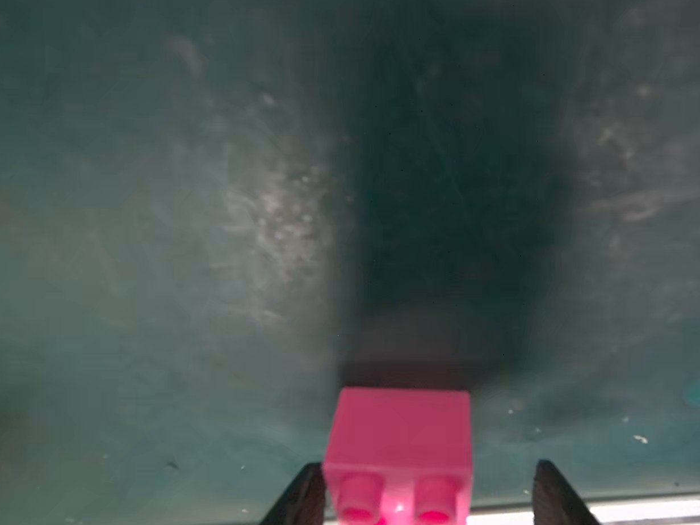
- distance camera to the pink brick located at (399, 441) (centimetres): 8.2
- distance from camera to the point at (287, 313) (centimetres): 8.6
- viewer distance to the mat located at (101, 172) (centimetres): 7.5
